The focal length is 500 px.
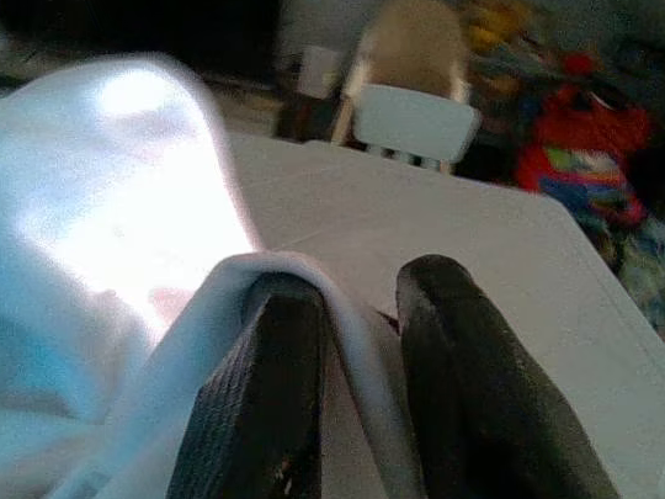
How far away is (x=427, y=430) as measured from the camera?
0.07 meters

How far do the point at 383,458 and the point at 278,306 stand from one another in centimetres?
2.9

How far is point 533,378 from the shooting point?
65 millimetres

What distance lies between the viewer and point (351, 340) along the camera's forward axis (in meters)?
0.08

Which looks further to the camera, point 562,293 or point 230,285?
point 562,293

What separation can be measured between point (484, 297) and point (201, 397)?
0.05 meters

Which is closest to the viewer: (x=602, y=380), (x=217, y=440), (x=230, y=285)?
(x=217, y=440)

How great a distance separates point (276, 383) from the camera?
0.06 metres

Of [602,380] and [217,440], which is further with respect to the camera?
[602,380]

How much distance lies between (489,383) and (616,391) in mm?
380

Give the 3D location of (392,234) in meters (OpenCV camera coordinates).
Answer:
(0.060, -0.015, 0.506)

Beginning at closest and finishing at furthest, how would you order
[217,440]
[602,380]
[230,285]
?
[217,440], [230,285], [602,380]

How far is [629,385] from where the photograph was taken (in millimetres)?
388

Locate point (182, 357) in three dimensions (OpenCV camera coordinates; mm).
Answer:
(-27, 20, 90)

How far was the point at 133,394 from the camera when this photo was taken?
9.1cm

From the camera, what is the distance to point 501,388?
2.48 inches

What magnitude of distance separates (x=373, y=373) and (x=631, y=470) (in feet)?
1.05

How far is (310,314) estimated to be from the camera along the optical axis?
7.7cm

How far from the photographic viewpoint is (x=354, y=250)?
0.46 m

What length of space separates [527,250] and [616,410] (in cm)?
22.5

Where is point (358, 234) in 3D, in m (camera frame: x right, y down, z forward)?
(0.025, -0.015, 0.489)

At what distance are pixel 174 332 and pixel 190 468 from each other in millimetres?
38

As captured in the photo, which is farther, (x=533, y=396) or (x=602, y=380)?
(x=602, y=380)
